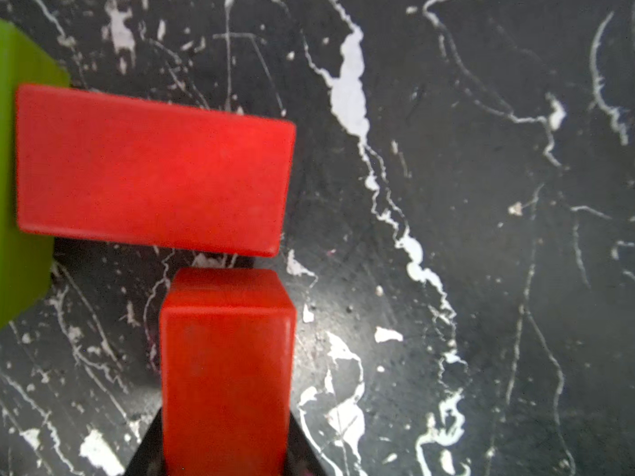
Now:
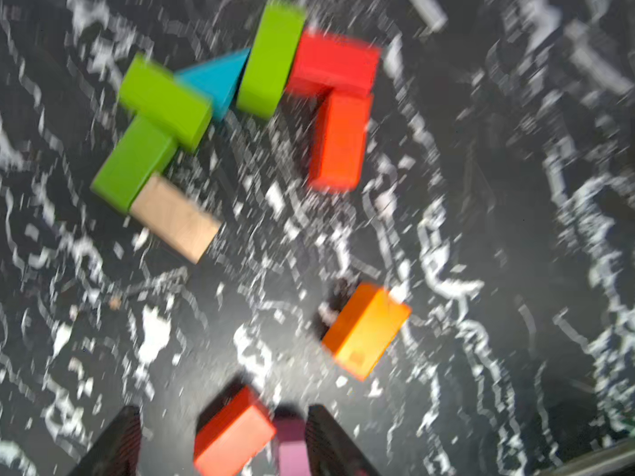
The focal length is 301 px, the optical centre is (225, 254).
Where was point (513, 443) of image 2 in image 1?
out of view
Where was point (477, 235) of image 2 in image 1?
[528, 441]
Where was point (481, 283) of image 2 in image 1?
out of view
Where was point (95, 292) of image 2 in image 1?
out of view
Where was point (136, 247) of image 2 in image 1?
out of view
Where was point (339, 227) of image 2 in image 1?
out of view
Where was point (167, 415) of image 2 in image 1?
out of view
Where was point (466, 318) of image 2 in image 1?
out of view
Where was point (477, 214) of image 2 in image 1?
[530, 406]
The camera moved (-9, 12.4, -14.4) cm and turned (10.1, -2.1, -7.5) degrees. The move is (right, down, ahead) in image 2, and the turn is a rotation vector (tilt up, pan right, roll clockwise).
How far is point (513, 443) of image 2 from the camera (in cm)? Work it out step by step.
In image 1: out of view, so can't triangulate
Estimated depth ≈ 25.8 cm
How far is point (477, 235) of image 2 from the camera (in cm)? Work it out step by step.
In image 1: (528, 441)
Lens distortion: small, but non-square pixels can throw off triangulation
Estimated depth ≈ 24.8 cm
